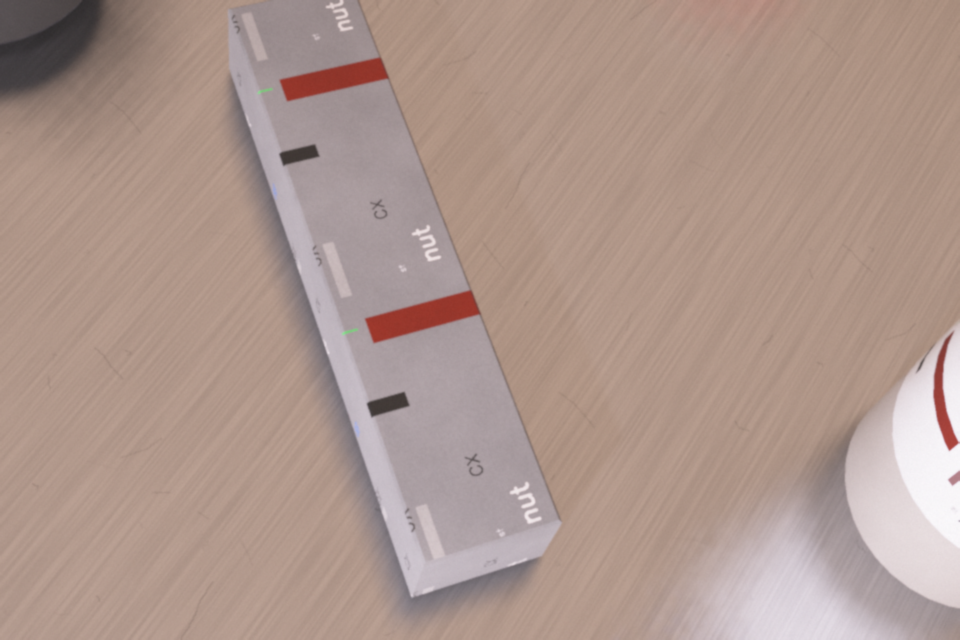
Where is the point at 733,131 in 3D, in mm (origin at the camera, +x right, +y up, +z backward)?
(88, 65, -534)

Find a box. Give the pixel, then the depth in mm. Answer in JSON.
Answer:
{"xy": [389, 295], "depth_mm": 451}

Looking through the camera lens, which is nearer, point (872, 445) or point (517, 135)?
point (872, 445)

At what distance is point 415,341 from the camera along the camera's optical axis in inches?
17.55

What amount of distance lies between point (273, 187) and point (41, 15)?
96 millimetres

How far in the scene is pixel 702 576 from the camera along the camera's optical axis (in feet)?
1.52

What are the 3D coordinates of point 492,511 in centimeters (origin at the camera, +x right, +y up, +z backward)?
(0.3, -5.3, -42.7)

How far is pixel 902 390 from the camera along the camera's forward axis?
1.479 feet

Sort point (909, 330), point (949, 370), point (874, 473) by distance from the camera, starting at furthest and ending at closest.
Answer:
point (909, 330) → point (874, 473) → point (949, 370)

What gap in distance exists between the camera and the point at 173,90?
0.51 m

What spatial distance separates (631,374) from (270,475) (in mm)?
118

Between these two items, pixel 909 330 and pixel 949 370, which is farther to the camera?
pixel 909 330

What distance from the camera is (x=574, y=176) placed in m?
0.52

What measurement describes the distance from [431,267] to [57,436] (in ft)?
0.40

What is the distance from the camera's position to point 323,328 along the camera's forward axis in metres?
0.47

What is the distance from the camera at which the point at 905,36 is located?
562 mm

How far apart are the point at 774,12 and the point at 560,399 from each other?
17.6 centimetres

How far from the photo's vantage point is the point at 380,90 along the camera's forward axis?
1.575 feet
